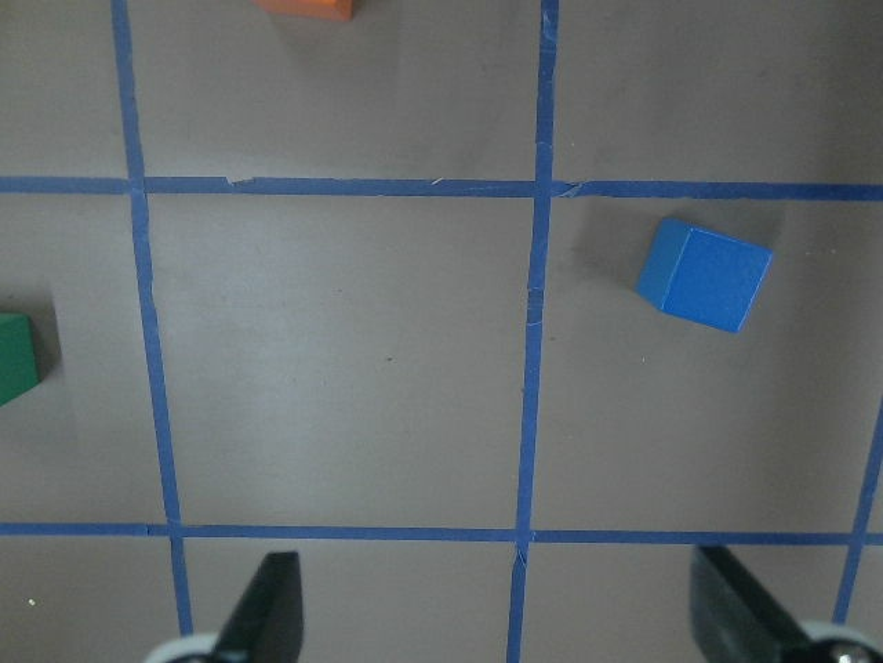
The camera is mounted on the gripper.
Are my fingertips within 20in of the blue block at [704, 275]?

Yes

